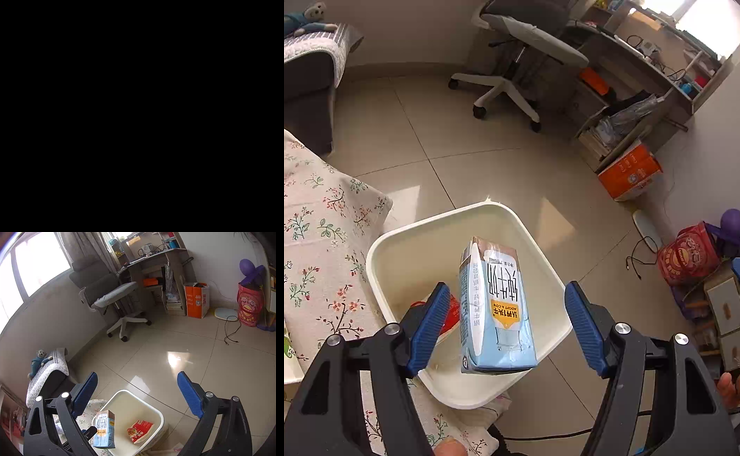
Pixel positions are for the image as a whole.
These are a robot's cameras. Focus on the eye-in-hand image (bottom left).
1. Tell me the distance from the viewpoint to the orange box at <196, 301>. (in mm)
811
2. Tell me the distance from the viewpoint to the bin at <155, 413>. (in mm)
273
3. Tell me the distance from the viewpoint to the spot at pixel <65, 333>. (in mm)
1102
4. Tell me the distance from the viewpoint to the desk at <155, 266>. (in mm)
1054
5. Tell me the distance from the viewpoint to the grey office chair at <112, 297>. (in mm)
832
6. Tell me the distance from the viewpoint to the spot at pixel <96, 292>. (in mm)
1043
